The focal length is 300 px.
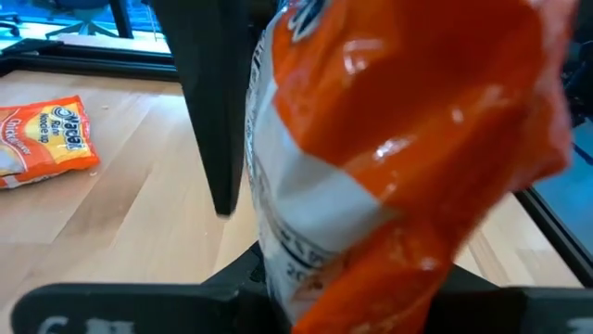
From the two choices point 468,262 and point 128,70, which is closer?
point 468,262

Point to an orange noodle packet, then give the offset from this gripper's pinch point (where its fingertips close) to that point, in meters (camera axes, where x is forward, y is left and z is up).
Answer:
[407, 167], offset (-0.061, -0.008, 0.019)

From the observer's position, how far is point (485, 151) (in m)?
0.050

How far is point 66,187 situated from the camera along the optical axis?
1.002 ft

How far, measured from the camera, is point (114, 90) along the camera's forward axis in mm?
460

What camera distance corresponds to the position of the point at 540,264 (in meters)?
0.288

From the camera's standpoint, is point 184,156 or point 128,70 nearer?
point 184,156

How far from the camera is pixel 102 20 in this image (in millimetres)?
2397

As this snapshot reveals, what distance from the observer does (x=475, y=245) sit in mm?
298

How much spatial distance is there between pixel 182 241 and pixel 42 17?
3.315m

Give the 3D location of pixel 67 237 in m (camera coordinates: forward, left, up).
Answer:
(0.264, 0.206, -0.059)

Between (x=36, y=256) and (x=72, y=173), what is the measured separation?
0.337ft

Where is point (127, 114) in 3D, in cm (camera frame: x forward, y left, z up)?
(41.4, 23.9, 7.7)

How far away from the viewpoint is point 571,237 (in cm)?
30.7

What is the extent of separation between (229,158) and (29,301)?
0.199 feet

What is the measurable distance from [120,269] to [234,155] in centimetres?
21.8

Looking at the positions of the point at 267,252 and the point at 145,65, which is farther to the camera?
the point at 145,65

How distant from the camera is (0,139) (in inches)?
12.02
